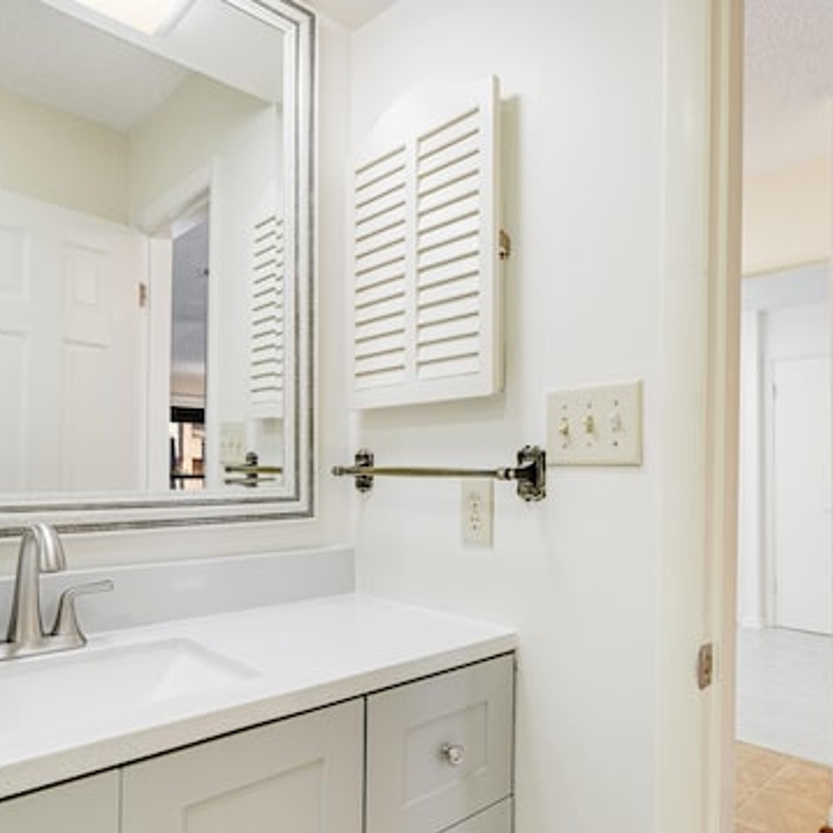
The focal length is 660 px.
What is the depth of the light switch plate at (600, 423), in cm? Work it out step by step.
Opposite edges: (546, 423), (643, 423)
Physical span ≈ 16.1 cm
Span in the image = 643 − 546 = 97 px
Distance = focal length × physical span ÷ span in the image = 660 × 16.1 ÷ 97 = 109.5 cm
